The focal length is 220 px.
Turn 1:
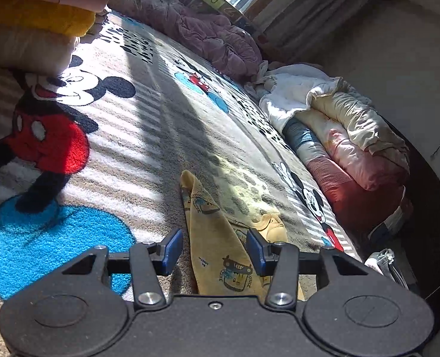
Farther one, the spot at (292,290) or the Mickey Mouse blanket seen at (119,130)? Mickey Mouse blanket seen at (119,130)
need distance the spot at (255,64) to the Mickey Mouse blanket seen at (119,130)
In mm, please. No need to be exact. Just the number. 1267
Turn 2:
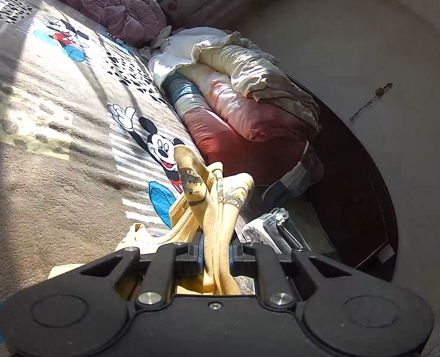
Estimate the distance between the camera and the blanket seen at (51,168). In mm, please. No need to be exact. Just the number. 208
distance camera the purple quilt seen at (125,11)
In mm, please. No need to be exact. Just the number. 921
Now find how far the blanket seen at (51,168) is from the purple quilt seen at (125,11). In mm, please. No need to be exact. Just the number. 1239
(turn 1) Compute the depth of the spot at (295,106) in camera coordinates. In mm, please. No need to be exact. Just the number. 936
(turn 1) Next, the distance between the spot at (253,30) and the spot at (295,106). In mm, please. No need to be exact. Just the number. 903
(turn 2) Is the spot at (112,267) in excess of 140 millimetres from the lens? No
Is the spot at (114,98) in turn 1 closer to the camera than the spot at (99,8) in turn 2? Yes
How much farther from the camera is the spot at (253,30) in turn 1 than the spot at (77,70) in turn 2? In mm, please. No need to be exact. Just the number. 988
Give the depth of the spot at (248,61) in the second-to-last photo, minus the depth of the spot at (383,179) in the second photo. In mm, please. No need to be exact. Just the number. 330
